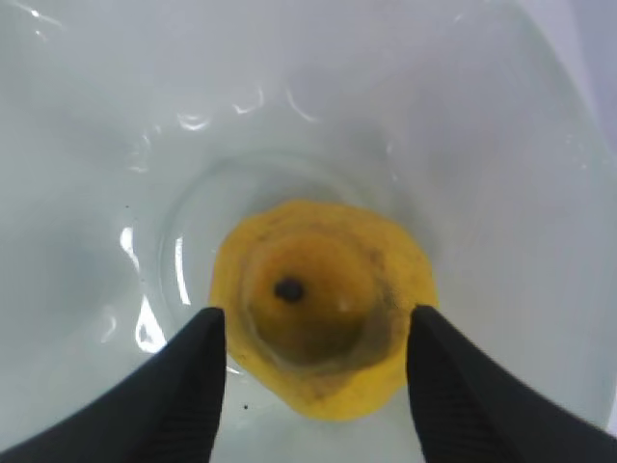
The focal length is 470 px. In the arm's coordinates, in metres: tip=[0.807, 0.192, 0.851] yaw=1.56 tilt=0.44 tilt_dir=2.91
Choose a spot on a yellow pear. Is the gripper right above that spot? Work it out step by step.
Yellow pear: at (320, 284)
Where the gripper would land: (318, 340)
Offset right in the picture ≈ 0.000 m
Offset up in the picture ≈ 0.014 m
Picture right, in the arm's axes = (cos(yaw), sin(yaw)) = (cos(1.56), sin(1.56)) = (0.011, 1.000)
Picture up, in the arm's axes = (-sin(yaw), cos(yaw)) = (-1.000, 0.011)
Move = offset right · picture right + offset up · picture up = 0.000 · (0.011, 1.000) + 0.014 · (-1.000, 0.011) = (-0.014, 0.000) m
Target = tip + move = (0.807, 0.192) + (-0.014, 0.000) = (0.793, 0.192) m
Length of the move = √((-0.014)² + 0.000²) = 0.014 m
Lined up (within 0.02 m)? 0.014 < 0.02, so yes
